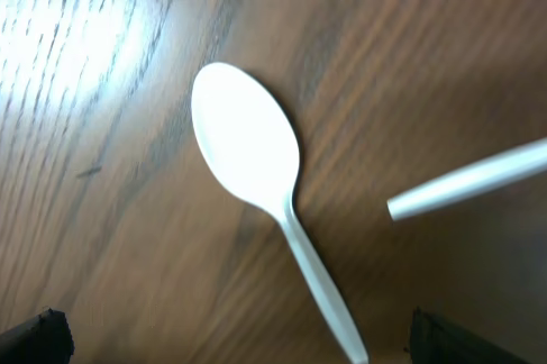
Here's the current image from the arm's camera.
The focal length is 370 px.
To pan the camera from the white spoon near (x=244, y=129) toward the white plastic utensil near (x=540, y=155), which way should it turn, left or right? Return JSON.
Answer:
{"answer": "right"}
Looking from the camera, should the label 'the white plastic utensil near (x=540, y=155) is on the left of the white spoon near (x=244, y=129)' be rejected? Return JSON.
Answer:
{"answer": "yes"}
